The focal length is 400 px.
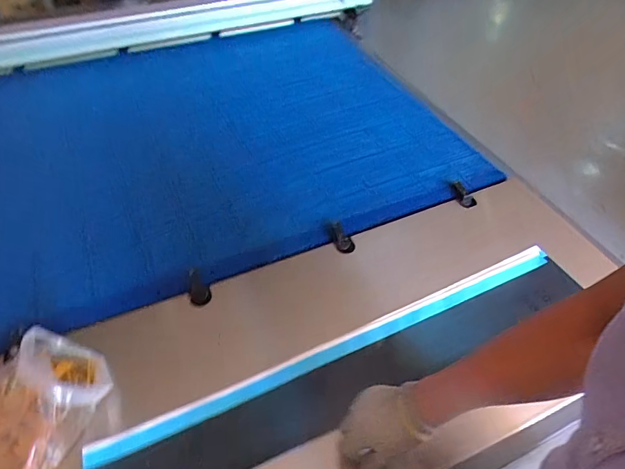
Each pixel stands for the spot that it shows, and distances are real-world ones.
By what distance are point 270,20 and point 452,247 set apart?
147.1 cm

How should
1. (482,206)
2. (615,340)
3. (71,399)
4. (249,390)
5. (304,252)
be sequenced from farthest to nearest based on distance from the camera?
(482,206)
(304,252)
(249,390)
(71,399)
(615,340)

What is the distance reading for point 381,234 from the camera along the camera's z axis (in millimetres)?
877

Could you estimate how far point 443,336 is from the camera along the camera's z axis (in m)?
0.689

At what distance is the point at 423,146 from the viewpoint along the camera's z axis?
3.804ft

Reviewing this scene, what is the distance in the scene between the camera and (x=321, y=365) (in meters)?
0.643

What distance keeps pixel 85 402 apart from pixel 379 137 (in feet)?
2.899

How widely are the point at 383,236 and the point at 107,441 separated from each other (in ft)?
2.010

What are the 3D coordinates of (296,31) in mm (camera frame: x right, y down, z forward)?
(-78, -980, 1953)

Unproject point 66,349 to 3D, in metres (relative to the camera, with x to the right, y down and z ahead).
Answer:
(-0.384, 0.180, 0.633)

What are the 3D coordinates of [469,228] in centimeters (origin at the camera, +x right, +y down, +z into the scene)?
(37.3, -1.4, 96.3)

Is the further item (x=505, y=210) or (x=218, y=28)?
(x=218, y=28)

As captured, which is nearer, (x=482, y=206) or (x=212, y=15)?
(x=482, y=206)

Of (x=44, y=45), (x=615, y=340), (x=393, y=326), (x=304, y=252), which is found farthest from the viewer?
(x=44, y=45)

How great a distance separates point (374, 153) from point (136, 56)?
1.034 meters

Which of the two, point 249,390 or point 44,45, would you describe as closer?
point 249,390

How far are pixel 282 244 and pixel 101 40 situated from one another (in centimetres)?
112.0

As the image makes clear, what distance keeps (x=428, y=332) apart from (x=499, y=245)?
441mm

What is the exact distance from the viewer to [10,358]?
64.5cm

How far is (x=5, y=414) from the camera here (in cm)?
55.0

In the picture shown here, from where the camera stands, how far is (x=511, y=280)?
77.2 cm

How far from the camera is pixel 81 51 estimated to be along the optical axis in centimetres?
143.9

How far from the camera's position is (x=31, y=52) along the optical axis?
4.974 feet
